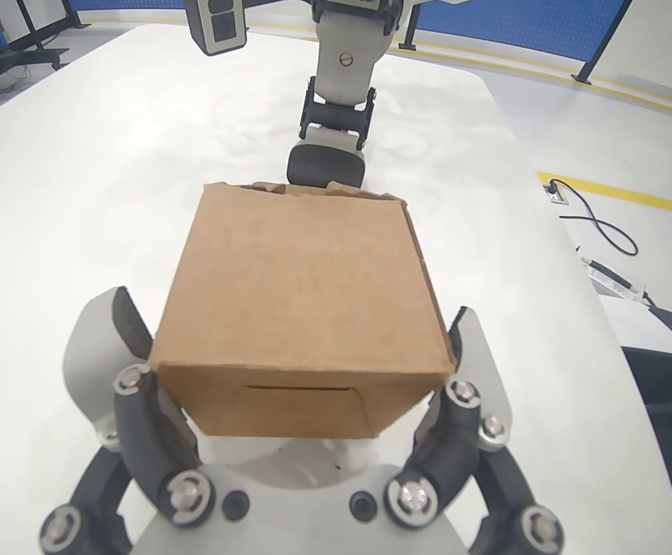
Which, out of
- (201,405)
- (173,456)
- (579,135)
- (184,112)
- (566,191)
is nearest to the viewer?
(173,456)

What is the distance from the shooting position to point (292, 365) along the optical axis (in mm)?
74

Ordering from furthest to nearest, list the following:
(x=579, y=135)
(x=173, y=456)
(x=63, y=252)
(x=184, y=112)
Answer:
1. (x=579, y=135)
2. (x=184, y=112)
3. (x=63, y=252)
4. (x=173, y=456)

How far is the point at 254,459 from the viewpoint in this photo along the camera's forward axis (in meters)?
0.126

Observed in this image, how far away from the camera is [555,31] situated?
246.9 cm

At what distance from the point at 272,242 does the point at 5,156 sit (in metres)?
0.325

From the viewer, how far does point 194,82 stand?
0.360 metres

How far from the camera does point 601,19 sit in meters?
2.345

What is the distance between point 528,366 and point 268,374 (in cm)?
17.4

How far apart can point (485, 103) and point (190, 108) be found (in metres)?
0.399

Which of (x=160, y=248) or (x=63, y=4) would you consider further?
(x=63, y=4)

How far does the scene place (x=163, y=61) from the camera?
392 mm

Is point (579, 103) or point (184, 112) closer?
point (184, 112)

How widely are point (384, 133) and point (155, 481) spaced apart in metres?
0.365

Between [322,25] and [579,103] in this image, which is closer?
[322,25]

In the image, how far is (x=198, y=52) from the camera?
0.426 metres

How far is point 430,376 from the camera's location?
8.4 centimetres

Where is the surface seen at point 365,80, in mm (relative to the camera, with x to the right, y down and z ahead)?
(21, -135, 211)

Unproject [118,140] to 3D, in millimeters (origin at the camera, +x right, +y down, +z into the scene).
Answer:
(-208, -133, 266)

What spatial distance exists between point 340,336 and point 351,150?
0.185m

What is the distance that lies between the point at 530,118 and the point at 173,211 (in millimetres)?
2386

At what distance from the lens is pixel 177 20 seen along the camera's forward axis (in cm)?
242.3

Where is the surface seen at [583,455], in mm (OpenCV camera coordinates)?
(130, 92, 154)
